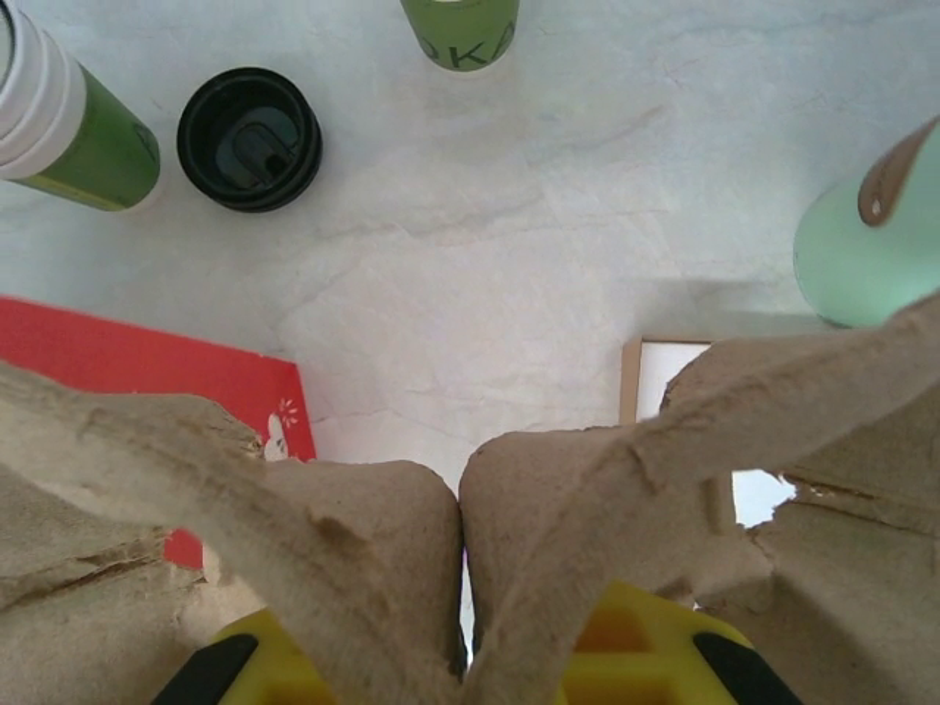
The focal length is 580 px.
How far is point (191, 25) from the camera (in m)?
0.411
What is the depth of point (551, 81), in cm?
38.4
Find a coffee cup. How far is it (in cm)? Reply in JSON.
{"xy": [460, 30], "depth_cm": 32.3}
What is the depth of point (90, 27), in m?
0.418
